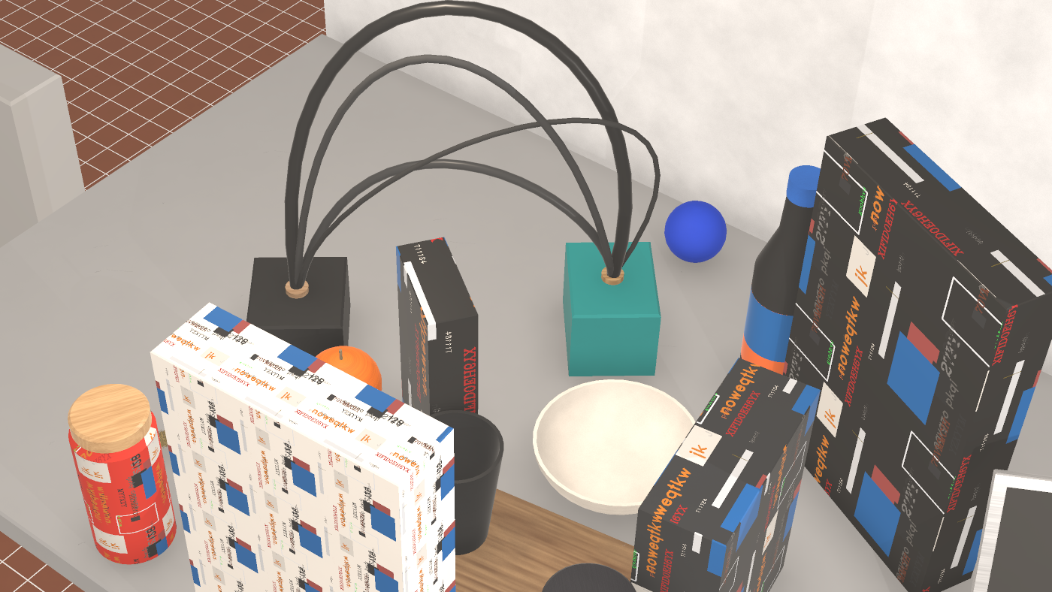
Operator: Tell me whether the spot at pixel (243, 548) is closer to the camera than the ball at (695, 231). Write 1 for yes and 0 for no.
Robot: 1
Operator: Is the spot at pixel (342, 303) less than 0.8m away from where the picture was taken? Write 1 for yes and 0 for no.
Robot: 0
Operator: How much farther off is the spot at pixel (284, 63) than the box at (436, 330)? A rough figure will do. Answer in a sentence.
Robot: The depth gap between the box at (436, 330) and the farther spot at pixel (284, 63) is 0.5m.
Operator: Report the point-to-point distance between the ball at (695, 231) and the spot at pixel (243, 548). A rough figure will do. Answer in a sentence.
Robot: The direct distance between the ball at (695, 231) and the spot at pixel (243, 548) works out to 0.6m.
